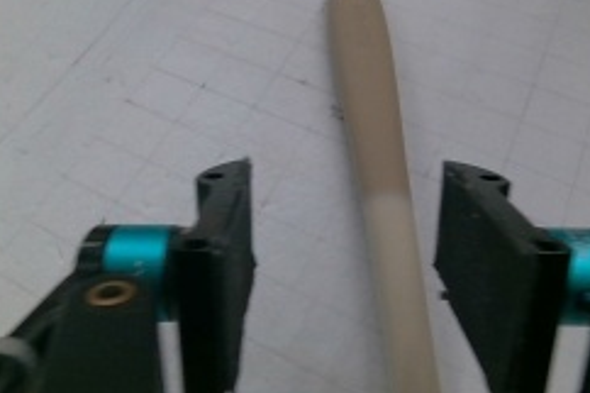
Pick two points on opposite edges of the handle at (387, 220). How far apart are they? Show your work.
Physical size ≈ 1.6 cm
Edges: (364, 224), (412, 217)
Size in the image = √((412 − 364)² + (224 − 217)²) = 49 px
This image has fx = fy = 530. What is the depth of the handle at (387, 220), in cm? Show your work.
Depth = focal length × physical size ÷ size in the image = 530 × 1.6 ÷ 49 = 17.3 cm
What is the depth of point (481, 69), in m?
0.216
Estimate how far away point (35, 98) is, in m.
0.214
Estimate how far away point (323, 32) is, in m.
0.228
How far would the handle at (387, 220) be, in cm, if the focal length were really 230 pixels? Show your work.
Depth = focal length × physical size ÷ size in the image = 230 × 1.6 ÷ 49 = 7.5 cm
